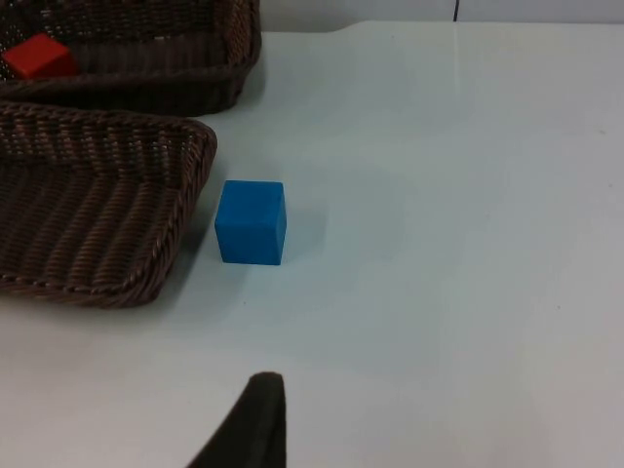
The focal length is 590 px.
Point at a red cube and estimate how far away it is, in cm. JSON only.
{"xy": [40, 58], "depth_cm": 58.6}
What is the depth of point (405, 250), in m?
0.50
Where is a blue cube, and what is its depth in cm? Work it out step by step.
Pixel: (250, 223)
Opposite edges: (249, 264), (252, 182)
Apparent size = sqrt((252 - 249)^2 + (264 - 182)^2) = 82 px
Physical size ≈ 6.8 cm
Distance from the camera = focal length * physical size / apparent size = 590 * 6.8 / 82 = 48.9 cm
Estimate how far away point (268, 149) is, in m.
0.59
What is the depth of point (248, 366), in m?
0.44
